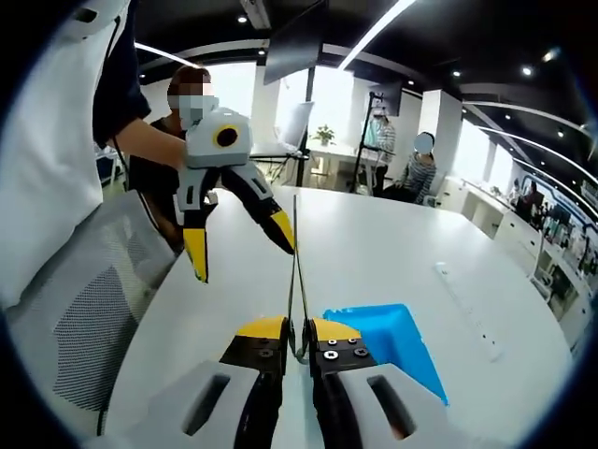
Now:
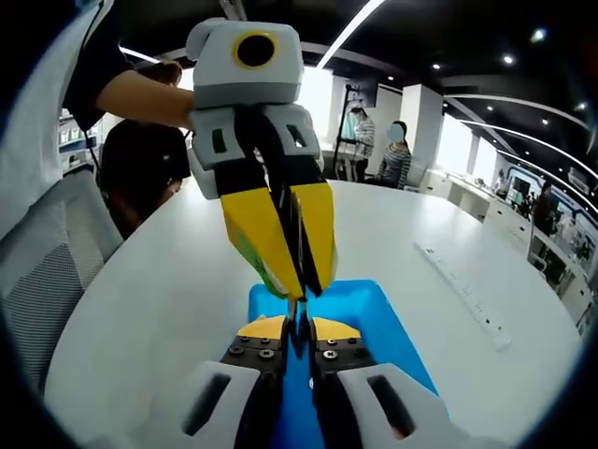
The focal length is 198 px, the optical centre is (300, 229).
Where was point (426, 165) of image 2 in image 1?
[445, 172]
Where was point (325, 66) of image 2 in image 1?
[346, 68]
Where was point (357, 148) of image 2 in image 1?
[379, 155]
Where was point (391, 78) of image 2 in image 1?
[411, 82]
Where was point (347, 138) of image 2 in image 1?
[369, 146]
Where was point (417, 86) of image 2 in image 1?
[437, 91]
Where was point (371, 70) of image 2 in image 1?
[392, 74]
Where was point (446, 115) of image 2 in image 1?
[464, 121]
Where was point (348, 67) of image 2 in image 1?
[369, 70]
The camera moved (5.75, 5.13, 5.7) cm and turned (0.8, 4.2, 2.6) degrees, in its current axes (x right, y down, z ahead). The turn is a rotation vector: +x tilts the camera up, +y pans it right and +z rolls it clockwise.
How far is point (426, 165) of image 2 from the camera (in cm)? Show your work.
Match in image 1: (445, 172)
Lens distortion: too large to triangulate
Estimated depth ≈ 189.7 cm
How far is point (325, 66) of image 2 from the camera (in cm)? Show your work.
Match in image 1: (346, 68)
Lens distortion: too large to triangulate
Estimated depth ≈ 315.6 cm
